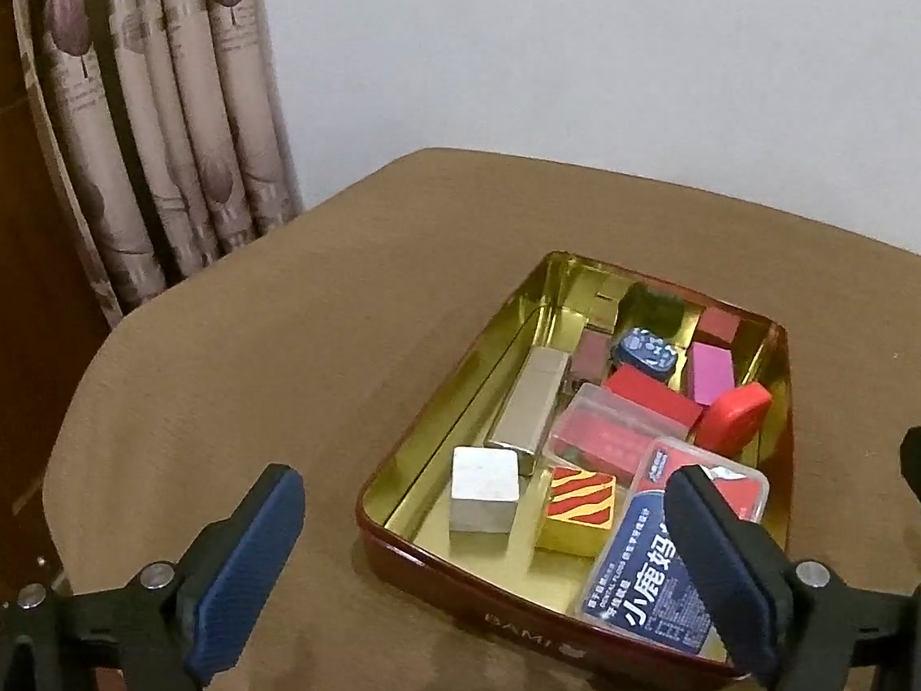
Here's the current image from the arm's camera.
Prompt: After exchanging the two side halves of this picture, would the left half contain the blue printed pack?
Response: Yes

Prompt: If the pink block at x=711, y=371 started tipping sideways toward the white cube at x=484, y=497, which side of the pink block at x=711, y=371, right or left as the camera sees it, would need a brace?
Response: Left

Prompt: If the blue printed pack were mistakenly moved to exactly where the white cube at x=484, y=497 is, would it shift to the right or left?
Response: Left

